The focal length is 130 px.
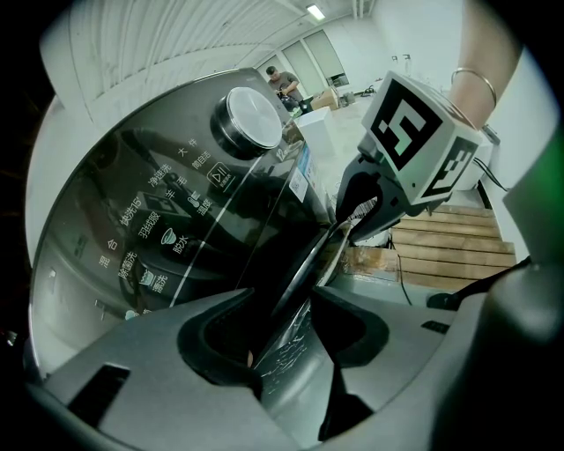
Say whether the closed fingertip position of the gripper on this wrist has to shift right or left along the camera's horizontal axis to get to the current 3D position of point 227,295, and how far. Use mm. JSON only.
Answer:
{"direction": "left", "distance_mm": 44}

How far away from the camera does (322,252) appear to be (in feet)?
0.419

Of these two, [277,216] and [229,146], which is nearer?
[229,146]

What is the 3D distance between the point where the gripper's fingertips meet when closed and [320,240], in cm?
5.1

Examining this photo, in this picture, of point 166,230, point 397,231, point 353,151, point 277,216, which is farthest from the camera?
point 353,151

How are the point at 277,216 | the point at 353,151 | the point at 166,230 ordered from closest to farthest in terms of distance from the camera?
the point at 166,230, the point at 277,216, the point at 353,151

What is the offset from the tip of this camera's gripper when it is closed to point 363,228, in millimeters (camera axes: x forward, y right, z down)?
(58, 103, -45)

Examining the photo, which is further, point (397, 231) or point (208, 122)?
point (397, 231)

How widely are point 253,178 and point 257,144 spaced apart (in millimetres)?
30

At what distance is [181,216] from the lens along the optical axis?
7.3 centimetres

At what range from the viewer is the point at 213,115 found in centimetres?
8.5

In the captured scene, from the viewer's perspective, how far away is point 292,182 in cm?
16.5

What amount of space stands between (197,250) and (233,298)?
0.039m

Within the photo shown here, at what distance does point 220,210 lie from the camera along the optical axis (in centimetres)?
9.3

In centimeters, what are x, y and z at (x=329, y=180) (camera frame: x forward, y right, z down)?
(174.9, 63.5, -59.1)

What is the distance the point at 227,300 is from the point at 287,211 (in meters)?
0.111

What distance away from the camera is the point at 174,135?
0.065 meters

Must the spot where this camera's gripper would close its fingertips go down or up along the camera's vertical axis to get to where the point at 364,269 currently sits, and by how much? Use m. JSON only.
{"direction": "down", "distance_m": 0.233}

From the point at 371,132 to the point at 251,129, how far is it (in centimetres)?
10.9

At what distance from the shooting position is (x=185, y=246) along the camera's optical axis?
0.242 feet

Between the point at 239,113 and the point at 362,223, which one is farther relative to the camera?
the point at 362,223

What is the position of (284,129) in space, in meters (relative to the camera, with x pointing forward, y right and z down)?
(0.157, 0.001, -0.123)

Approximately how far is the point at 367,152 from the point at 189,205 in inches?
6.40

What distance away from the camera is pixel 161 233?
0.206 feet

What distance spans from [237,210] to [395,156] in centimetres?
13.9

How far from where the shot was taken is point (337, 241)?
0.467 ft

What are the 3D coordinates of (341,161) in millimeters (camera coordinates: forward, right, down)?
(1849, 891, -937)
